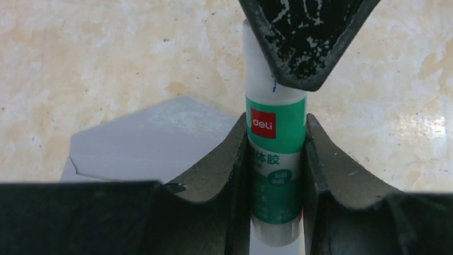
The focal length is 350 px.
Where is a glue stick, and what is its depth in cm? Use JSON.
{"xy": [274, 101], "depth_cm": 10.1}
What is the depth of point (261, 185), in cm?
11.5
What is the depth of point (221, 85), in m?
0.330
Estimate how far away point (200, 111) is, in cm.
30.2
